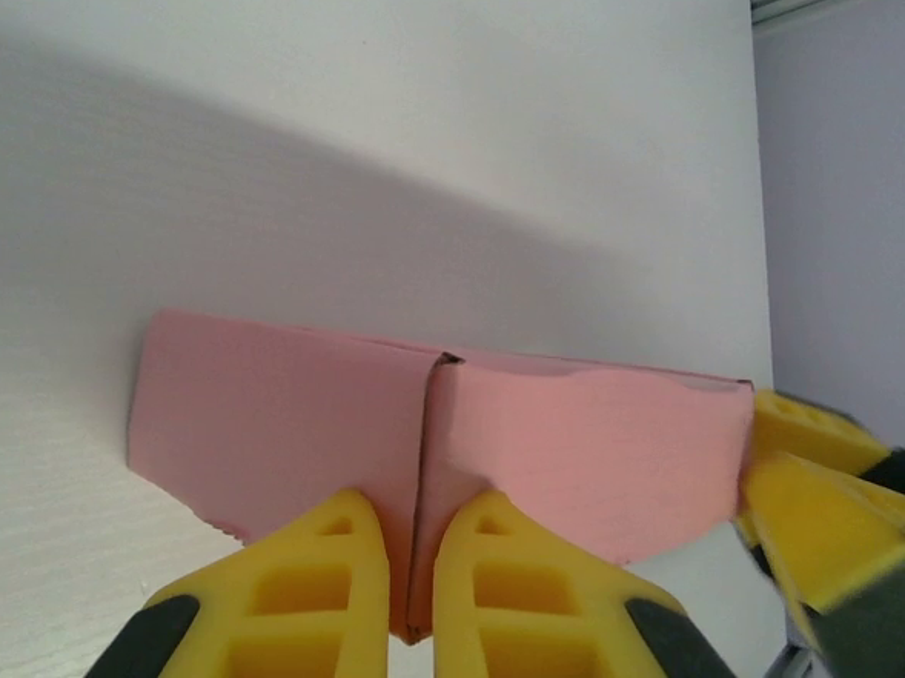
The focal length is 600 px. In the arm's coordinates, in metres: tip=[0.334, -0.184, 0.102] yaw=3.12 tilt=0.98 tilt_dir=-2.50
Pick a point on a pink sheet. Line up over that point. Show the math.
Pink sheet: at (257, 420)
Going straight down, the gripper lands at: (217, 481)
Gap right in the image ≈ -0.005 m, ignoring height (the point only appears right of the landing spot because of the viewpoint)
Gap up in the image ≈ 0.015 m
Image right, in the arm's axes = (cos(yaw), sin(yaw)) = (cos(3.12), sin(3.12)) = (-1.000, 0.022)
Image up, in the arm's axes = (-sin(yaw), cos(yaw)) = (-0.022, -1.000)
Move = gap right × image right + gap up × image up = -0.005 × (-1.000, 0.022) + 0.015 × (-0.022, -1.000) = (0.005, -0.015) m
Target = tip + move = (0.334, -0.184) + (0.005, -0.015) = (0.339, -0.199) m
Length of the move = √(0.005² + (-0.015)²) = 0.016 m
Lined up before the move (within 0.02 m)? 0.016 < 0.02, so yes
